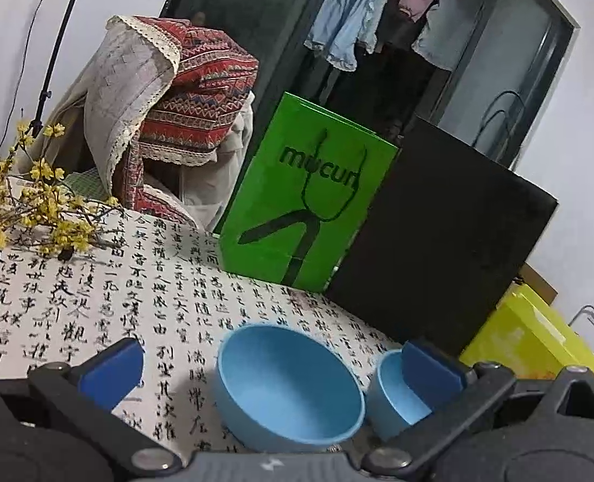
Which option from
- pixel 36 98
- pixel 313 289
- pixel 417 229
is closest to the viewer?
pixel 417 229

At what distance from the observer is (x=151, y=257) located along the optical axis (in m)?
0.55

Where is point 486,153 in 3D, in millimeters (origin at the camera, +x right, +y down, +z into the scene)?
(1308, -597, 2544)

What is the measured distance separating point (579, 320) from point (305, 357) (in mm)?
2575

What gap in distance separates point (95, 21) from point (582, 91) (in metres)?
3.14

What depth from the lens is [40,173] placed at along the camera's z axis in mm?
416

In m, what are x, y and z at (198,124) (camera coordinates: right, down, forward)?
(-0.258, -0.311, 1.027)

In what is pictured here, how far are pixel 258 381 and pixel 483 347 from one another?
384 mm

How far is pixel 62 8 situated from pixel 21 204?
4.412 ft

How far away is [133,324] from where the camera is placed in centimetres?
42.7

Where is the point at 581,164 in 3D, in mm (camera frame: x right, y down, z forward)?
(2050, -543, 2353)

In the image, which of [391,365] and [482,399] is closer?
[482,399]

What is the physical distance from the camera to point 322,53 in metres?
2.48

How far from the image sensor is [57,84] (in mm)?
1413

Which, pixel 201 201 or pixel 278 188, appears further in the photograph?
pixel 201 201

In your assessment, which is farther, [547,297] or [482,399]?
[547,297]

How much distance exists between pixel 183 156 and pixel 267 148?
54.7 centimetres

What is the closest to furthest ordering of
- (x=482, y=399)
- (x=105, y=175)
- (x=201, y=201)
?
(x=482, y=399), (x=105, y=175), (x=201, y=201)

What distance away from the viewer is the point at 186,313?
0.49 meters

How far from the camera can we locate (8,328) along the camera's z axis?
323mm

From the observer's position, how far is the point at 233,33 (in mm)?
1814

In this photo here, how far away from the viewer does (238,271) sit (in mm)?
623

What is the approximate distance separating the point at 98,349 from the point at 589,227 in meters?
2.90
